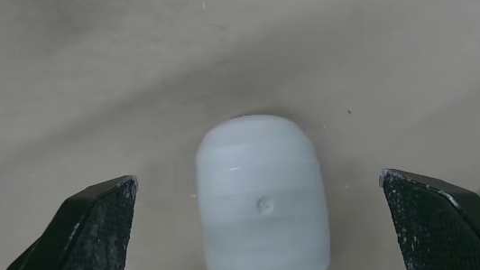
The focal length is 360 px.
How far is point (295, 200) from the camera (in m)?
0.112
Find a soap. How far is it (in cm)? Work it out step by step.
Position in the image: (263, 208)
Edges: (201, 217), (326, 203)
Size in the image = sqrt((326 - 201)^2 + (217 - 203)^2) = 126 px
Real size ≈ 4.1 cm
Depth = focal length * real size / size in the image = 360 * 4.1 / 126 = 11.7 cm
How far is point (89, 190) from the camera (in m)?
0.081
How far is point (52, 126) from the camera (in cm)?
13.0
